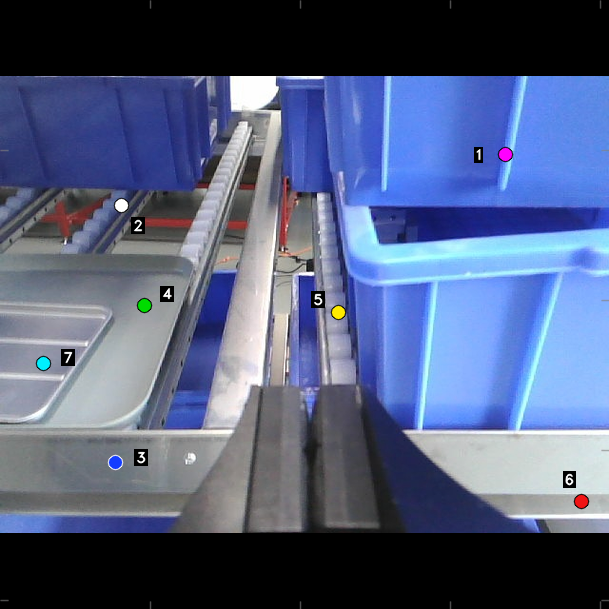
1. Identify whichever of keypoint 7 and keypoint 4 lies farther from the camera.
keypoint 4
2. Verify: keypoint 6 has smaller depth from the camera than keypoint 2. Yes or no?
yes
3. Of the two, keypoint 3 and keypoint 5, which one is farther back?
keypoint 5
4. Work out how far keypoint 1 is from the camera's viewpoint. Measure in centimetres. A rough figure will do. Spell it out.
twenty-seven centimetres
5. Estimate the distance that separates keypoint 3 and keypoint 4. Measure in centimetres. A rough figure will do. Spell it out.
nineteen centimetres
